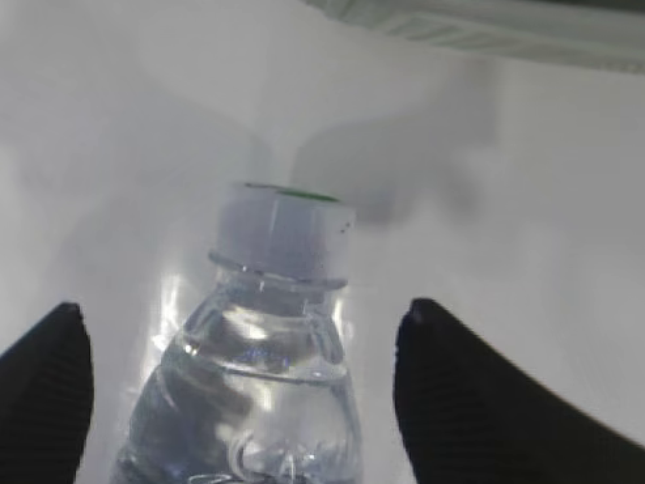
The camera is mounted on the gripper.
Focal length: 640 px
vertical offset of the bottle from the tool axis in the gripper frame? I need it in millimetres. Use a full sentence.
In the end effector frame, the vertical misalignment between the approach axis and the bottle is 52 millimeters down.

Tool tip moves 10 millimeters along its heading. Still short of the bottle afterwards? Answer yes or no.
Yes.

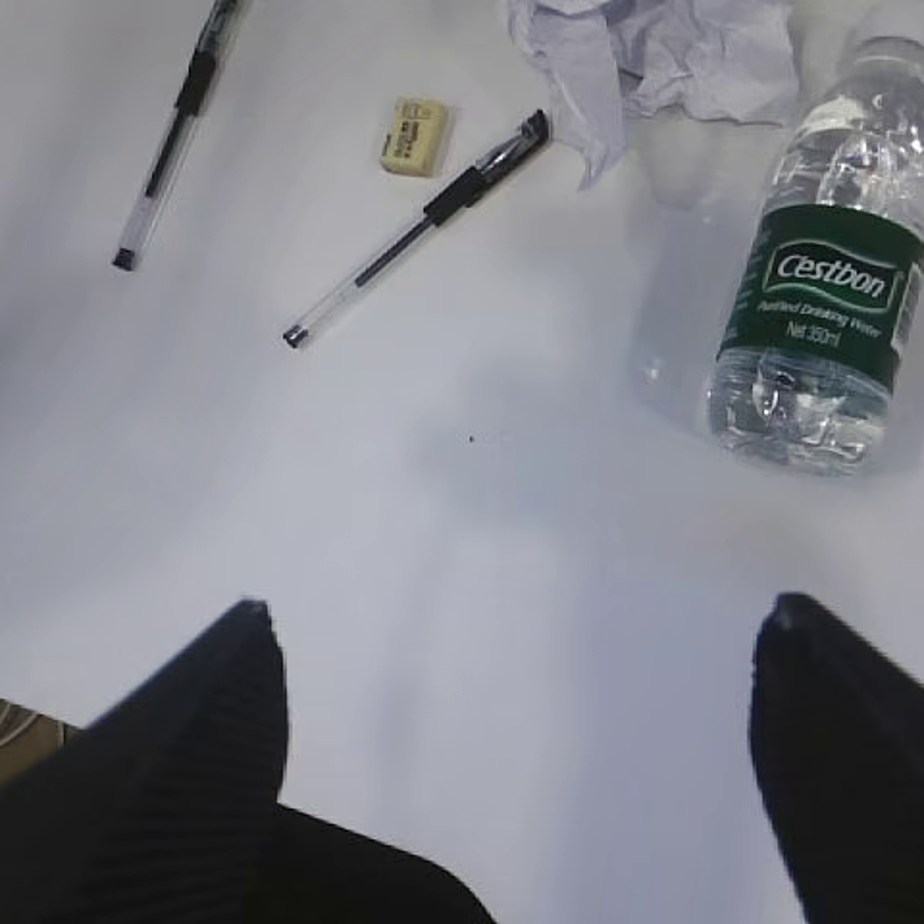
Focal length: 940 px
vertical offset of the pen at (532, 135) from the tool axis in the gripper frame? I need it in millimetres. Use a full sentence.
In the end effector frame, the vertical misalignment between the approach axis and the pen at (532, 135) is 18 millimeters up.

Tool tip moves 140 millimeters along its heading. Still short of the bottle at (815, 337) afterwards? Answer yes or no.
Yes.

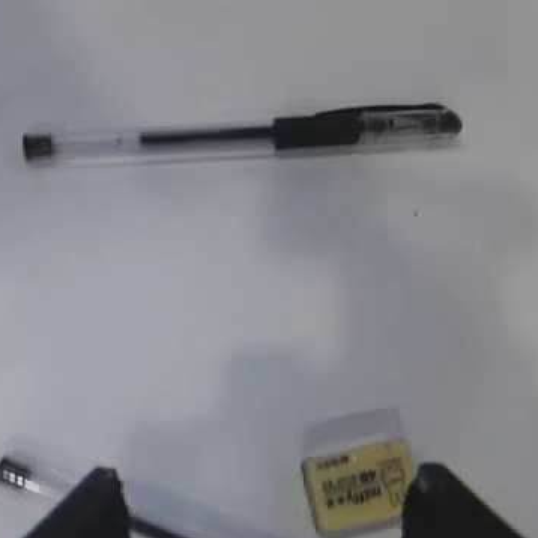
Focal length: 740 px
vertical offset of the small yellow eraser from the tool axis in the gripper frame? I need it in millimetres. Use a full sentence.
In the end effector frame, the vertical misalignment between the approach axis and the small yellow eraser is 63 millimeters down.

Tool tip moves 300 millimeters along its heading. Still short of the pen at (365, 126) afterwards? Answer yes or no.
No.

